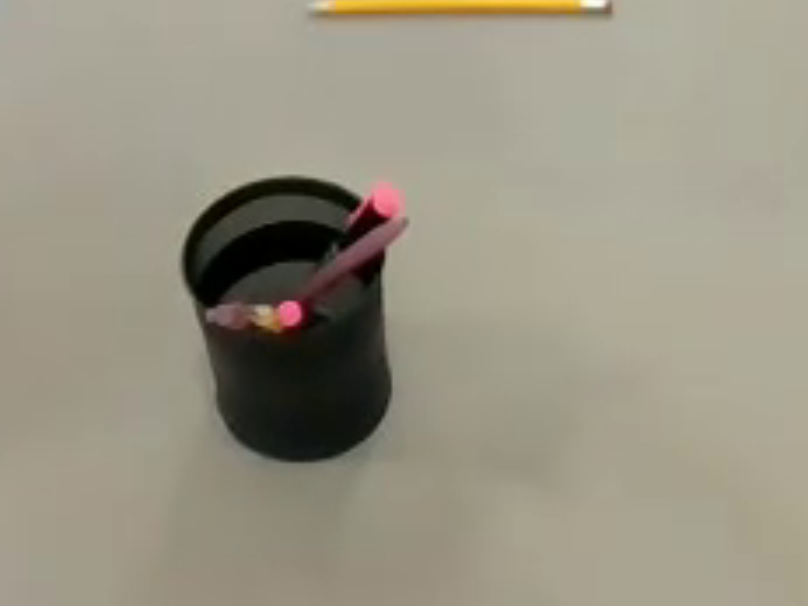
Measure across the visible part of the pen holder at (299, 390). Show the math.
Real size ≈ 12.1 cm
Edges: (261, 184), (332, 452)
Apparent size = √((332 - 261)² + (452 - 184)²) = 277 px
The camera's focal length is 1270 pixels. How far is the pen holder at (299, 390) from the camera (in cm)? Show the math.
Distance from the camera = focal length × real size / apparent size = 1270 × 12.1 / 277 = 55.5 cm
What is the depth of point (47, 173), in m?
0.68
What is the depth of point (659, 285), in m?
0.60
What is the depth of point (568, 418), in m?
0.57
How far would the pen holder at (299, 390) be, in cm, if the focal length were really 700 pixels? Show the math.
Distance from the camera = focal length × real size / apparent size = 700 × 12.1 / 277 = 30.6 cm
